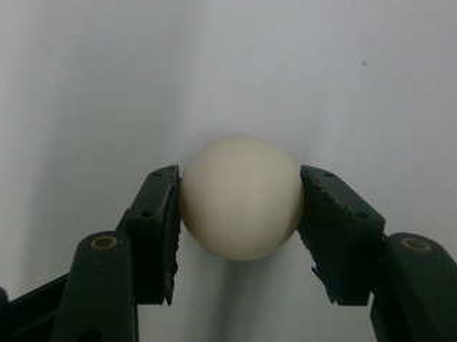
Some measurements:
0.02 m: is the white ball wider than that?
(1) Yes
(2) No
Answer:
1
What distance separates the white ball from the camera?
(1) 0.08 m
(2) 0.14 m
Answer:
1
